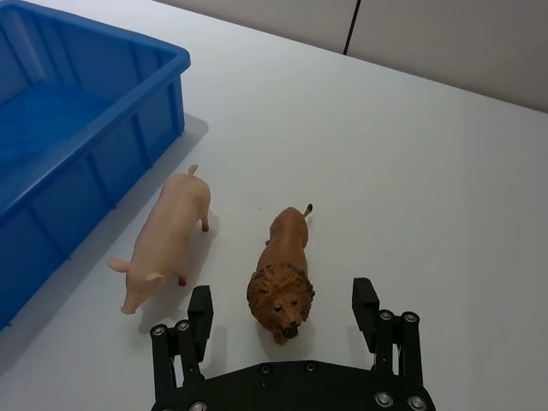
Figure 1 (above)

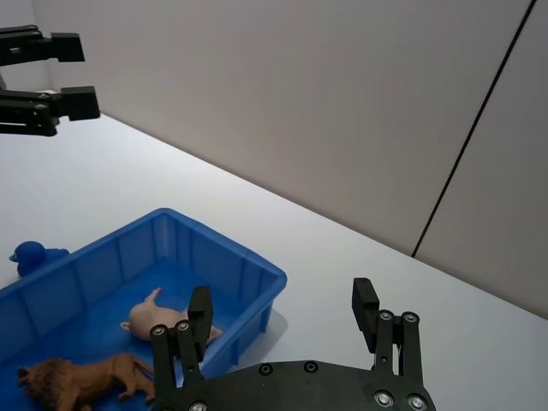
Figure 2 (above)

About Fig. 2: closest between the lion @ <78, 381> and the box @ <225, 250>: The lion
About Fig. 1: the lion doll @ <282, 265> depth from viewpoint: 16.8 cm
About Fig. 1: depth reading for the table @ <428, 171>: 31.4 cm
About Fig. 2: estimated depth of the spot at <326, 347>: 35.5 cm
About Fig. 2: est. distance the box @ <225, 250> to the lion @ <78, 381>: 16.8 cm
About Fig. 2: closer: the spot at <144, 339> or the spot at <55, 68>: The spot at <144, 339>
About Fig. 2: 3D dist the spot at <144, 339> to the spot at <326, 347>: 18.5 cm
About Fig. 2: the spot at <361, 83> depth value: 44.7 cm
